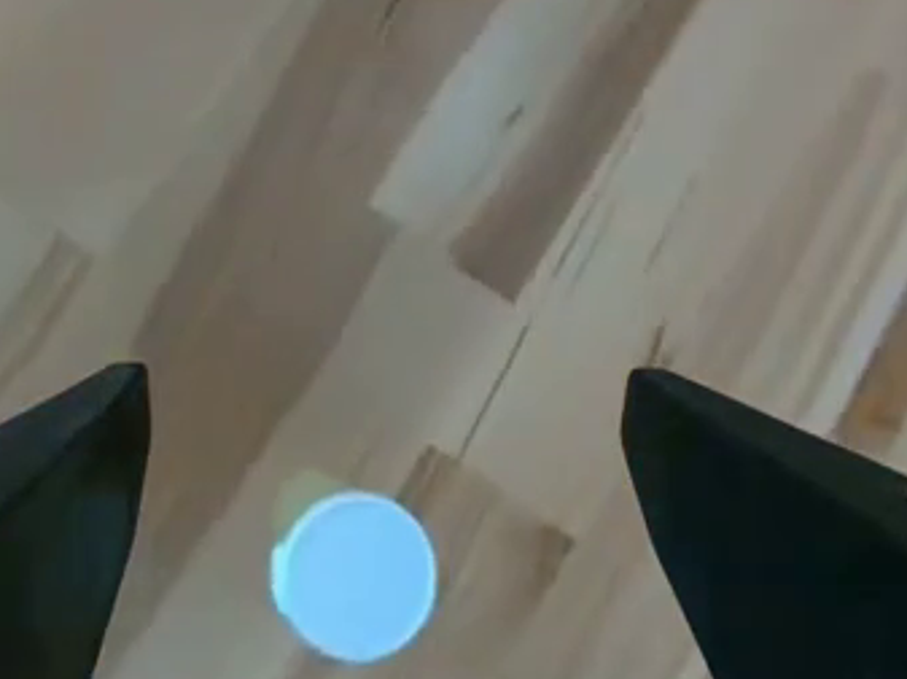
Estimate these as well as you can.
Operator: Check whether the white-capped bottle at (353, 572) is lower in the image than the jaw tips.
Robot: yes
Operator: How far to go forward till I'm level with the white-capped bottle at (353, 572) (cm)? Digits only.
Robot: 6.7
